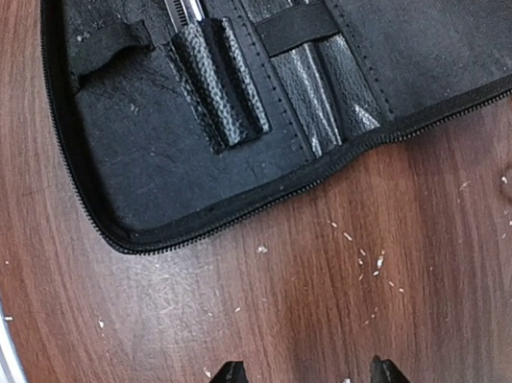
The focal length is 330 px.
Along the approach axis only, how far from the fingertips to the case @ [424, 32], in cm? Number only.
6.7
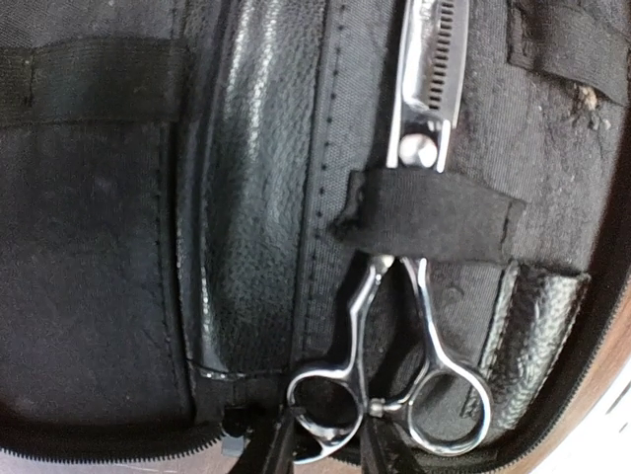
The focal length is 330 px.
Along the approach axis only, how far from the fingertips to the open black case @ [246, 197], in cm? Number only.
0.7
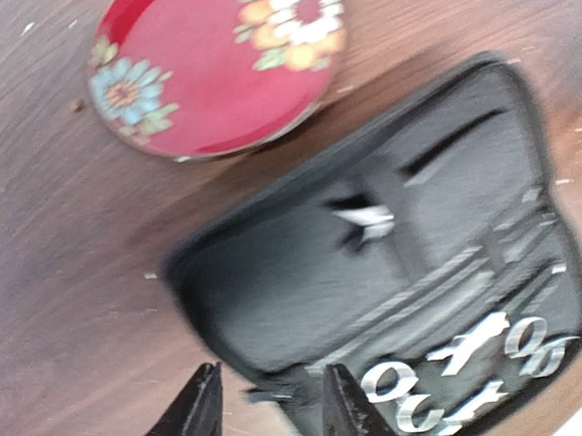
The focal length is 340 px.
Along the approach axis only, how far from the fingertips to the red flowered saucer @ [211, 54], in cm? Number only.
14.6
